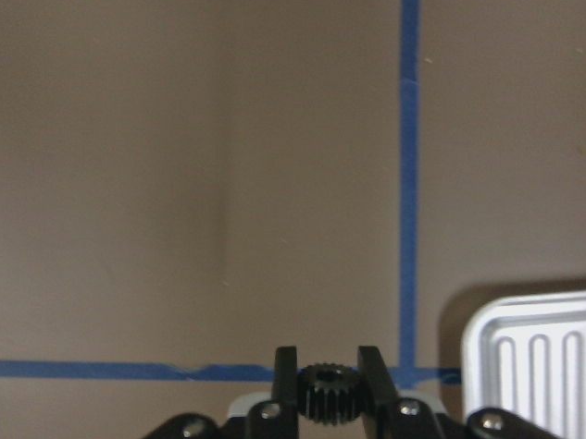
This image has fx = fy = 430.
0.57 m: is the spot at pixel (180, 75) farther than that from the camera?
No
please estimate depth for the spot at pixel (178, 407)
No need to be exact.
25 cm
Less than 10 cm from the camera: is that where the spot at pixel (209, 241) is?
No
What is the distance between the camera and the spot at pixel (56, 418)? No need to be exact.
25 cm
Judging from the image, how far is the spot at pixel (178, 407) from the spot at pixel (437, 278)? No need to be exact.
17 cm
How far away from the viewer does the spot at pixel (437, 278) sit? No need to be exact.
25 cm
